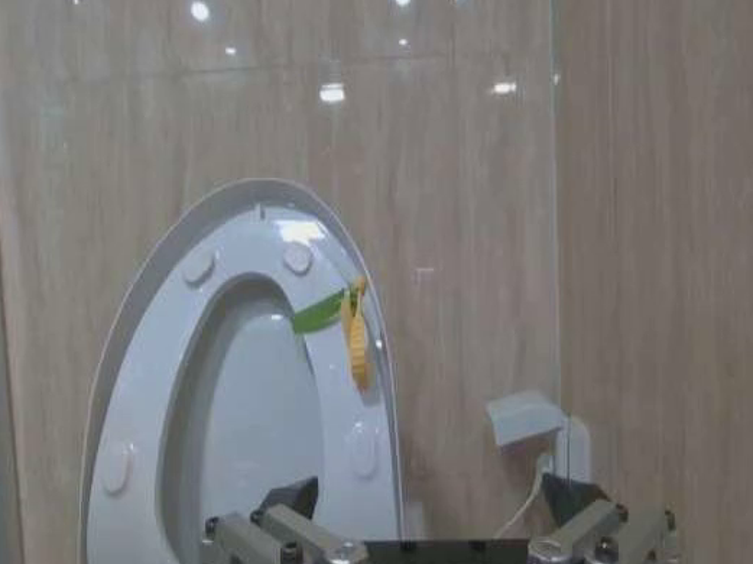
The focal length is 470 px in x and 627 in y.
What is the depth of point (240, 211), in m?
0.665
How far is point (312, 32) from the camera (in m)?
0.881
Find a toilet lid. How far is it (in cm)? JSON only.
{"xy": [229, 405], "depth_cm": 62.4}
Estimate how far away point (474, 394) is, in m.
0.887
